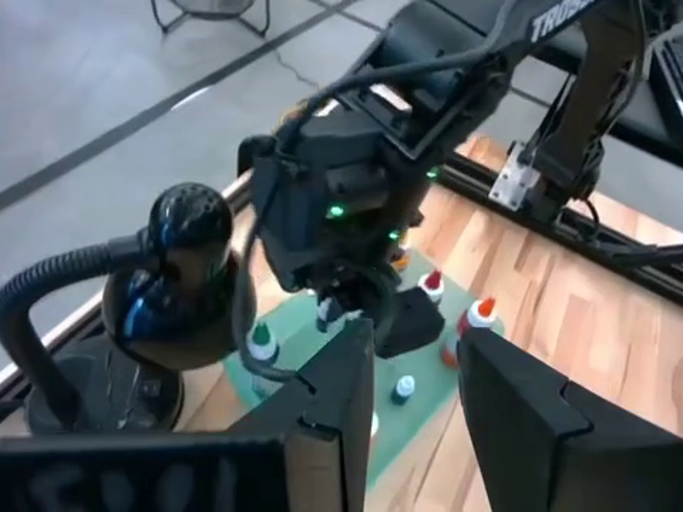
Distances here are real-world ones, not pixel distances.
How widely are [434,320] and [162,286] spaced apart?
0.21 metres

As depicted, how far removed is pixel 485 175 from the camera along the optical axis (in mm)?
740

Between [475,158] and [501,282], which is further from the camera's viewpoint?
[475,158]

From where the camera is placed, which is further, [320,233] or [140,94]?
[140,94]

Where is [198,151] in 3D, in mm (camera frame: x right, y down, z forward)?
(-576, -424, 1926)

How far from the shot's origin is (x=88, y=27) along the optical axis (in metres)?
2.34

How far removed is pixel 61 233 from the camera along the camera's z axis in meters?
1.58

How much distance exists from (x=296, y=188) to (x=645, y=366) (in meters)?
0.55

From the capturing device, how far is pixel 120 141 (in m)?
1.89

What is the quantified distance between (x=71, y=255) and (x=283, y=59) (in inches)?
94.23

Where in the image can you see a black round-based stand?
(131, 366)

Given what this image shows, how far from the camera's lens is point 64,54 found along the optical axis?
2.17m

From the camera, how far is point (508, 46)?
0.819ft

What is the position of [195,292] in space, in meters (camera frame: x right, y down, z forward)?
(-0.111, 0.028, 0.363)

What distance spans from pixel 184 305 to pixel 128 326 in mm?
50

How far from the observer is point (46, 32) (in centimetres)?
226.0

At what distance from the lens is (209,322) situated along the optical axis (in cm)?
38.1

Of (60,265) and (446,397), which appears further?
(446,397)
